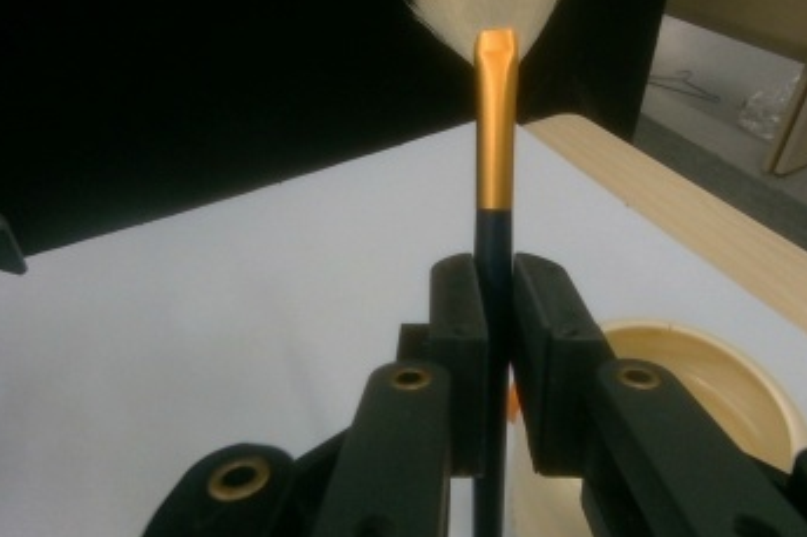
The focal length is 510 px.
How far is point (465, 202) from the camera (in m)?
0.445
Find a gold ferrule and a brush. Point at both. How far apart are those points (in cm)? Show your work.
Gold ferrule: pixel (496, 55), depth ~ 8.5 cm
Brush: pixel (482, 15), depth ~ 8.7 cm
Difference across the image ~ 0.8 cm
Depth difference = 8.7 - 8.5 = 0.2 cm
Total distance = sqrt(difference across the image**2 + depth difference**2) = sqrt(0.8**2 + 0.2**2) = 0.8 cm
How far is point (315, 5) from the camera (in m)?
0.606
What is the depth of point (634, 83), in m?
1.306
